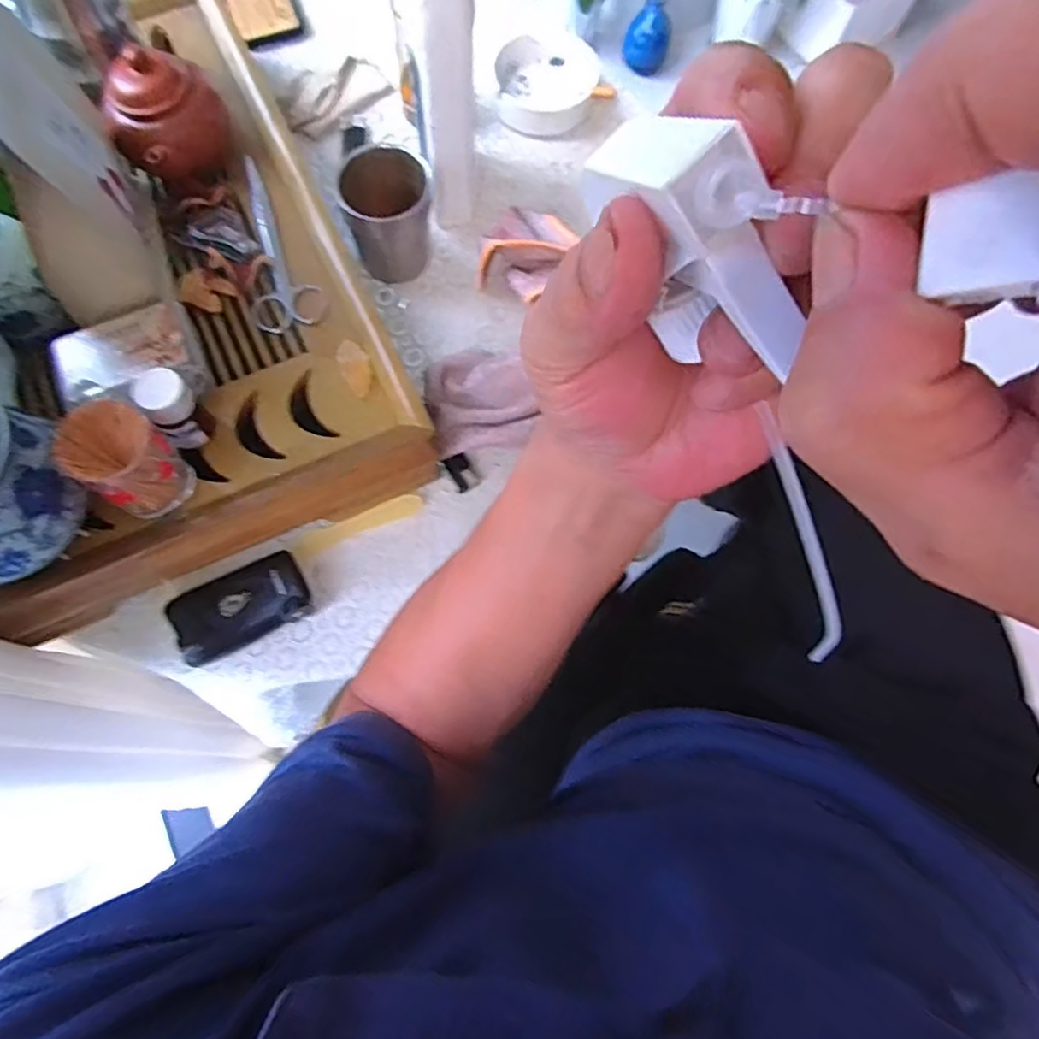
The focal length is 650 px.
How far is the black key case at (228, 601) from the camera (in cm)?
43.2
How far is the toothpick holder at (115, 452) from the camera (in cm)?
37.2
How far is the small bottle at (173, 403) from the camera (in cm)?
39.2
